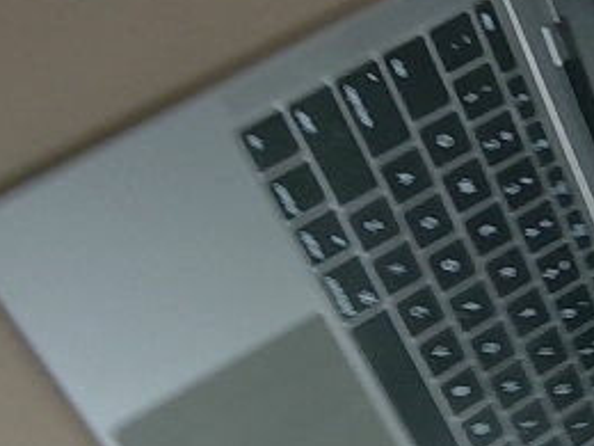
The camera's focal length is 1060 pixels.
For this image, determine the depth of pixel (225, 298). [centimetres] 35.6 cm
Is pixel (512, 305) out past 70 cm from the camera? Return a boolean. false
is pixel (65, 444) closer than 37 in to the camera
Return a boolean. true
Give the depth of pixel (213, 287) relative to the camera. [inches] 14.0 in
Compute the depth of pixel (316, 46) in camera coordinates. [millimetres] 342 mm
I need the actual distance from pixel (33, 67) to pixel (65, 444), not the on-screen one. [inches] 5.1 in
